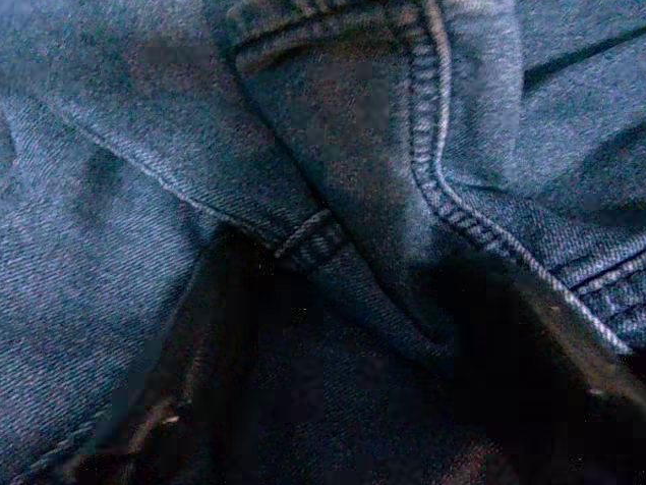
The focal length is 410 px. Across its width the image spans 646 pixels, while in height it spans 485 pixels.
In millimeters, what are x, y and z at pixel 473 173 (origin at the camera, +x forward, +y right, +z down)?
(91, 34, -15)

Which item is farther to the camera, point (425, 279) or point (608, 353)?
point (425, 279)

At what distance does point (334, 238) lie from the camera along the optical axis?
0.281ft

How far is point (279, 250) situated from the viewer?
0.085 metres

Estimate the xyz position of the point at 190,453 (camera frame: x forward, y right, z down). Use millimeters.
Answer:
(61, -20, 32)

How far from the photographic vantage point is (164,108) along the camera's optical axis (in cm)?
7.8

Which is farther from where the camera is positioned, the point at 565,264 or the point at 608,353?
the point at 565,264

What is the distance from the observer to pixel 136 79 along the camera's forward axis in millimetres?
77

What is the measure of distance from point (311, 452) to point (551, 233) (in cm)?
6.8

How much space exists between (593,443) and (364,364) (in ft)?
0.135

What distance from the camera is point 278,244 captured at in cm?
8.5

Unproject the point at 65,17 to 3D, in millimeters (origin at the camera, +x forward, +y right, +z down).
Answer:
(77, -49, -43)

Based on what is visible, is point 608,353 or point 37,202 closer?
point 608,353

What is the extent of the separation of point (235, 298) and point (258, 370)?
0.019 meters

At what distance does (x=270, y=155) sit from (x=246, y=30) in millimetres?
23

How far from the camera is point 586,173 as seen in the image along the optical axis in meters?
0.099

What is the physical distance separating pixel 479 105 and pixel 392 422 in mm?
67

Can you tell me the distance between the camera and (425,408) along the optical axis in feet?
0.271

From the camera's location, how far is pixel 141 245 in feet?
0.286

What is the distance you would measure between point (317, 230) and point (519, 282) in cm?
3.9

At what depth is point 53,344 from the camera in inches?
3.11
